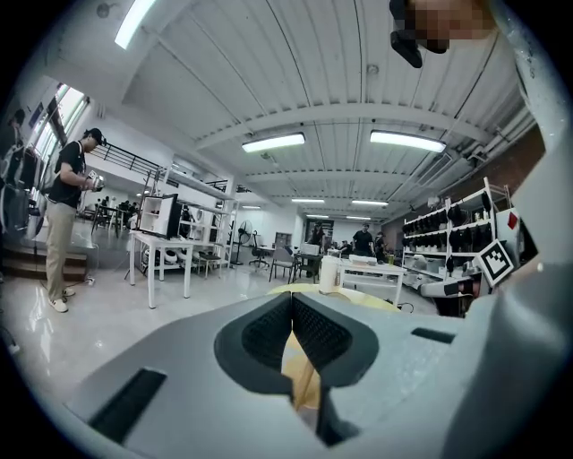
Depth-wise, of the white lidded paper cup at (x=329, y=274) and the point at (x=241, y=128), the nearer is the white lidded paper cup at (x=329, y=274).
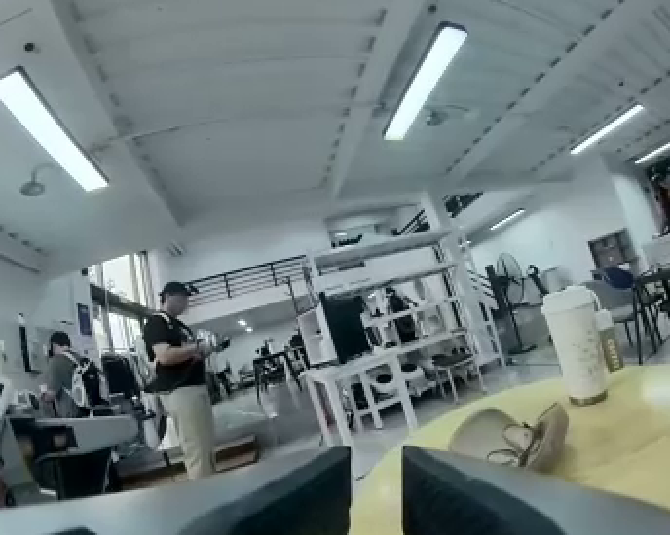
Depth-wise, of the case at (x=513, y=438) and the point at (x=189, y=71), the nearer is the case at (x=513, y=438).
